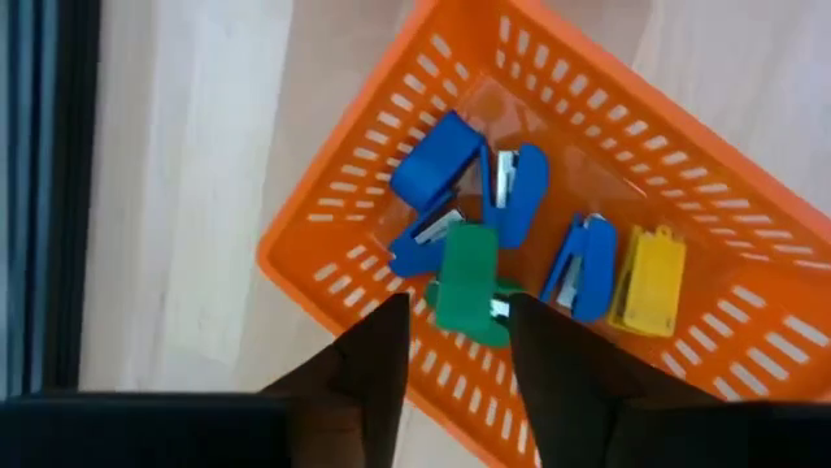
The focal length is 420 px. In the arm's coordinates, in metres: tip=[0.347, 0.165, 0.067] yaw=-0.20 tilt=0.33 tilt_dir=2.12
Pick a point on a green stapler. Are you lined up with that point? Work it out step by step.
Green stapler: pixel (465, 281)
Going straight down, the gripper lands at: (472, 284)
Error right in the image ≈ -0.002 m
Error up in the image ≈ 0.001 m
Image right, in the arm's axes = (cos(yaw), sin(yaw)) = (cos(-0.20), sin(-0.20)) = (0.980, -0.199)
Image up, in the arm's axes = (-sin(yaw), cos(yaw)) = (0.199, 0.980)
Move = error right · image right + error up · image up = -0.002 · (0.980, -0.199) + 0.001 · (0.199, 0.980) = (-0.002, 0.001) m
Goal = tip + move = (0.347, 0.165) + (-0.002, 0.001) = (0.345, 0.166) m
Length of the move = √((-0.002)² + 0.001²) = 0.002 m
Lined up (within 0.02 m)? 0.002 < 0.02, so yes
